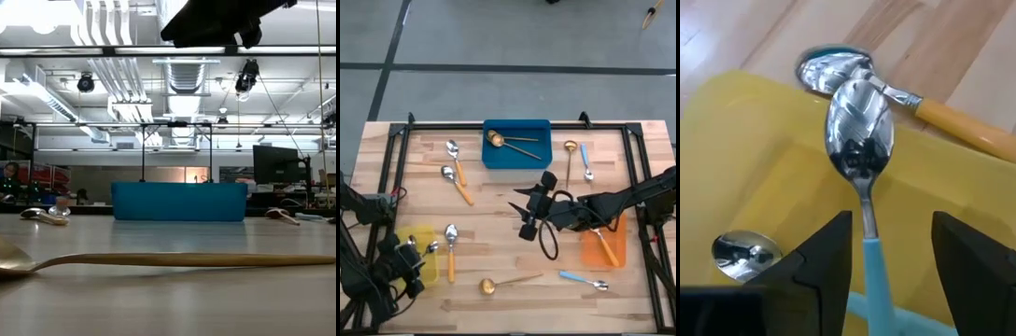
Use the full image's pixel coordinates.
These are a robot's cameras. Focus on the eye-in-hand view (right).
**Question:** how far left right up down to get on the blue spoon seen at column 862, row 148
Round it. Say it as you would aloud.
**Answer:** Left: zero inches, then up: one inch

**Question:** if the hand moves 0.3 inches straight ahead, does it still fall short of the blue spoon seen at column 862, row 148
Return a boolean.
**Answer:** True

